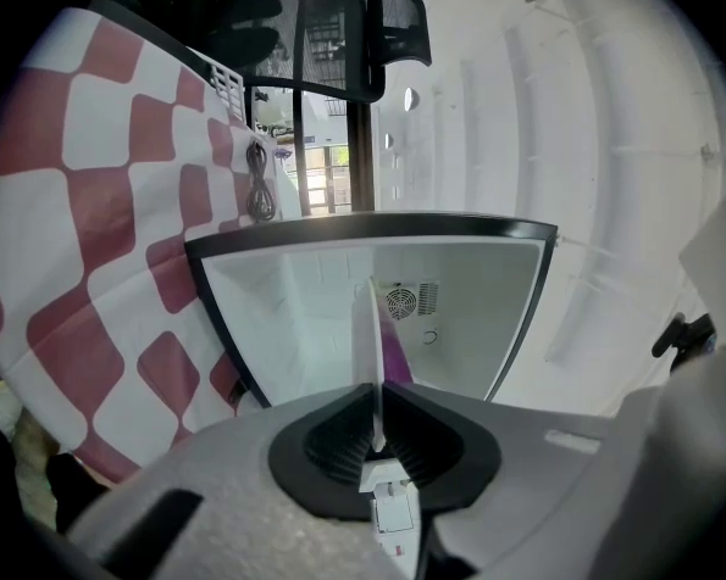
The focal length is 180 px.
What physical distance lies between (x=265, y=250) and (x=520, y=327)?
0.385 m

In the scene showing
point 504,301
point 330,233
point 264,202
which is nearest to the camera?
point 330,233

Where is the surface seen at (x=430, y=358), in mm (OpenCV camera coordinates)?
(201, 207, 512)

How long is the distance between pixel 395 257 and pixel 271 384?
0.372 m

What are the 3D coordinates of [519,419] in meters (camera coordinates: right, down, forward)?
(0.058, 0.049, 0.047)

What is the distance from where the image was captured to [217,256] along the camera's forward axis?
0.597ft

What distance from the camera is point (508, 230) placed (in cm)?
19.1

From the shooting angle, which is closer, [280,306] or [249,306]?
[249,306]

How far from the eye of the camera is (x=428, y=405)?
0.071 meters

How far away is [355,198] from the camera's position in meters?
0.602

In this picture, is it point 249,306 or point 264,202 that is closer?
point 249,306

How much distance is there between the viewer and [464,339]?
0.388m

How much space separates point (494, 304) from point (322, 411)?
0.338 metres

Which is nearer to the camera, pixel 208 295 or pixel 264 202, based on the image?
pixel 208 295

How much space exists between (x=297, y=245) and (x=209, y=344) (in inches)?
8.32

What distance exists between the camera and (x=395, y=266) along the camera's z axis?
42.7 cm

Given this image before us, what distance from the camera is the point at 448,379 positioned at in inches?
17.25

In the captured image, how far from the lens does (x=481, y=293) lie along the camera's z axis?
321mm

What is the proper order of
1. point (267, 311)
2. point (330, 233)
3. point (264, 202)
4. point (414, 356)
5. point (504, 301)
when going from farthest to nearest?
1. point (414, 356)
2. point (264, 202)
3. point (267, 311)
4. point (504, 301)
5. point (330, 233)

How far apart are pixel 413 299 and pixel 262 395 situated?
39.9 cm

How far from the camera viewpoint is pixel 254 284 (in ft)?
0.938

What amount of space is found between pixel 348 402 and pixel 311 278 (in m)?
0.374

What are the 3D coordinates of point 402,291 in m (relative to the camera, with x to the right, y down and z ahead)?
(0.098, 0.004, 0.457)
